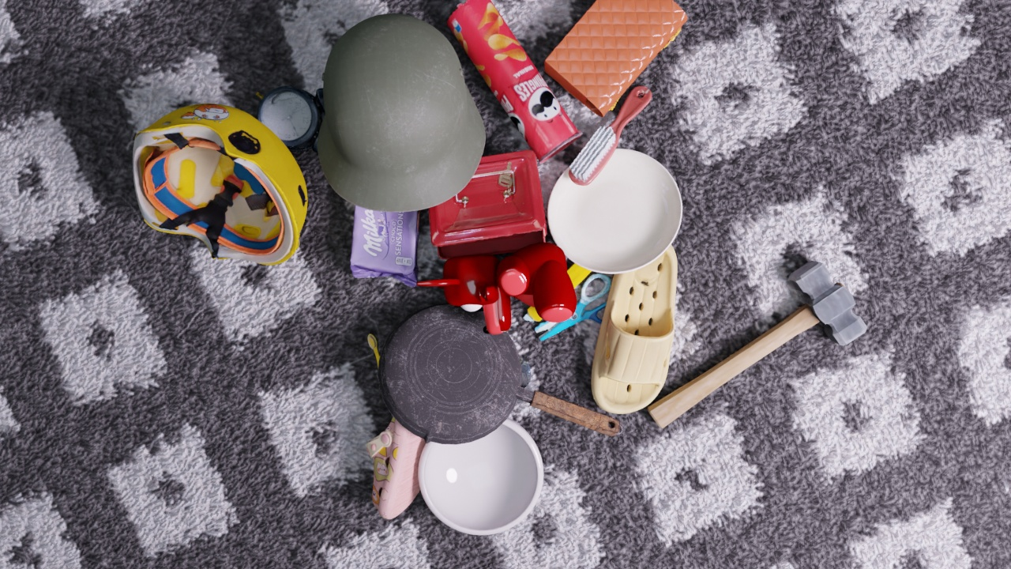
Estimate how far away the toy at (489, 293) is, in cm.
96.7
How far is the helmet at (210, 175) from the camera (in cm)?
96.8
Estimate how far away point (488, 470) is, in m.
1.011
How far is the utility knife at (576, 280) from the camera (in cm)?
104.4
